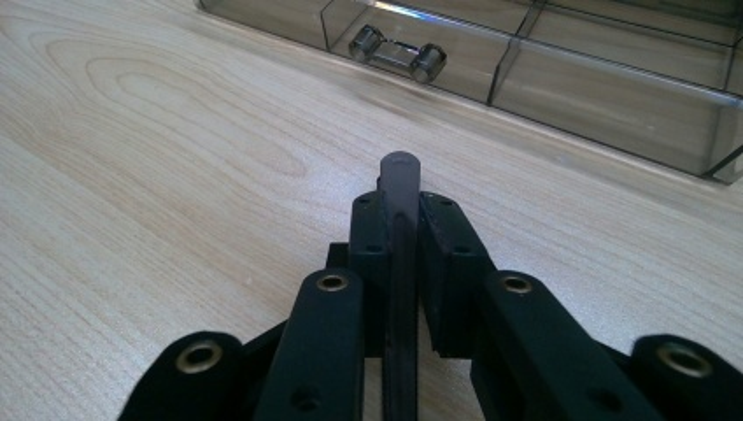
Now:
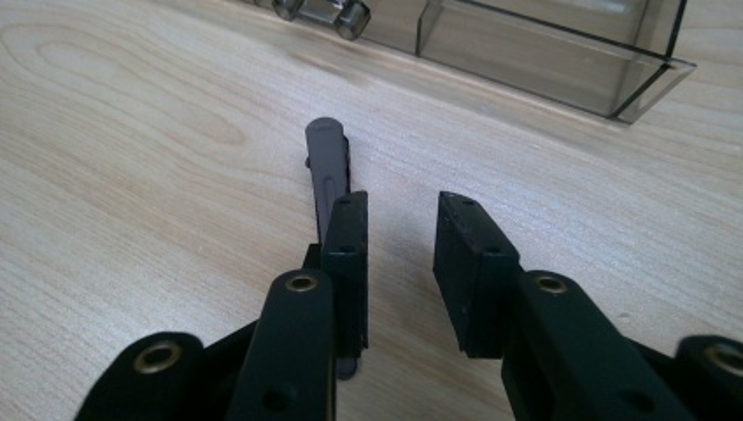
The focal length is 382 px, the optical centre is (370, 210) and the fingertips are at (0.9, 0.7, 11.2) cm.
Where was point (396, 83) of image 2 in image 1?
[467, 129]
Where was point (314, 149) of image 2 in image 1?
[388, 183]
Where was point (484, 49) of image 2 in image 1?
[559, 102]
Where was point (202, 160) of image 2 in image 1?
[260, 189]
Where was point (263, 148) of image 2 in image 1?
[324, 182]
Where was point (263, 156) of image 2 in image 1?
[324, 190]
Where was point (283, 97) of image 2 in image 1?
[348, 135]
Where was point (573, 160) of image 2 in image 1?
[665, 218]
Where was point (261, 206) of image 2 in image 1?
[319, 240]
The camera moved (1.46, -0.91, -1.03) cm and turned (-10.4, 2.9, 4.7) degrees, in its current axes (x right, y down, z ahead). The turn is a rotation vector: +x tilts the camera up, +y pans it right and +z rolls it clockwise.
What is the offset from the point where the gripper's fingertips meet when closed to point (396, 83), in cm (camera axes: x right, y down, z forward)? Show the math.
Match in image 1: (467, 129)
Lens distortion: small
Corrected for the turn = (467, 129) rotated by (10.4, -2.9, -4.7) degrees = (442, 47)
Shift in x = 442 − 396 = 46 px
Pixels from centre = 442 − 370 = 72 px
Depth = (focal length × move right − pixels from centre × move ahead) ÷ shift = (382 × 1.46 − 72 × (-1.03)) ÷ 46 = (557.72 − (-74.16)) ÷ 46 = 631.88 ÷ 46 = 13.7 cm
Right of the camera = (x − centre x) × depth ÷ focal length = (396 − 370) × 13.7 ÷ 382 = 0.9 cm
Down from the camera = (y − centre y) × depth ÷ focal length = (83 − 210) × 13.7 ÷ 382 = -4.6 cm
From the fingertips = (right, down, depth) − fingertips = (0.9, -4.6, 13.7) − (0.9, 0.7, 11.2) = (0.0, -5.3, 2.5) cm
Between the fingers? no
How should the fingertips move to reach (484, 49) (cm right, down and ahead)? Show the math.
Match in image 1: (559, 102)
Lens distortion: small
Corrected for the turn = (559, 102) rotated by (10.4, -2.9, -4.7) degrees = (536, 10)
Shift in x = 536 − 484 = 52 px
Pixels from centre = 536 − 370 = 166 px
Depth = (focal length × move right − pixels from centre × move ahead) ÷ shift = (382 × 1.46 − 166 × (-1.03)) ÷ 52 = (557.72 − (-170.98)) ÷ 52 = 728.7 ÷ 52 = 14.0 cm
Right of the camera = (x − centre x) × depth ÷ focal length = (484 − 370) × 14.0 ÷ 382 = 4.2 cm
Down from the camera = (y − centre y) × depth ÷ focal length = (49 − 210) × 14.0 ÷ 382 = -5.9 cm
From the fingertips = (right, down, depth) − fingertips = (4.2, -5.9, 14.0) − (0.9, 0.7, 11.2) = (3.3, -6.6, 2.8) cm
Between the fingers? no
